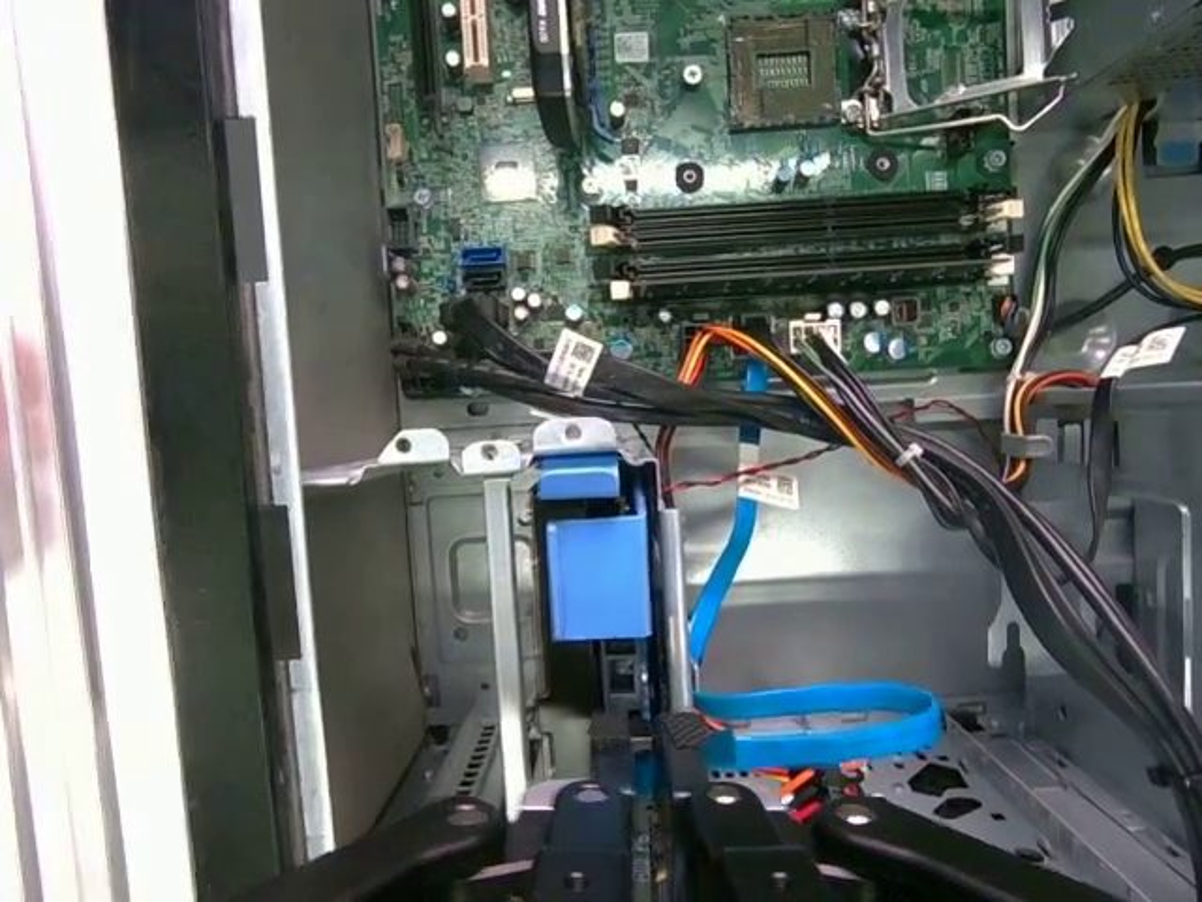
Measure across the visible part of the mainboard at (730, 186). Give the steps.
Actual size ≈ 24.4 cm
Endpoints: (385, 186), (1011, 186)
Size in pixels = 1011 − 385 = 626 px
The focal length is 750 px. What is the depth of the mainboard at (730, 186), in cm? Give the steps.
Depth = focal length × actual size ÷ size in pixels = 750 × 24.4 ÷ 626 = 29.2 cm
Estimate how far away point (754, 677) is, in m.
0.322
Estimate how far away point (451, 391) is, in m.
0.297
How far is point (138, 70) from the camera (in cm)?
13.9
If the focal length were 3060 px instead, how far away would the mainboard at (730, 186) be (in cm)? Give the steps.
Depth = focal length × actual size ÷ size in pixels = 3060 × 24.4 ÷ 626 = 119.3 cm
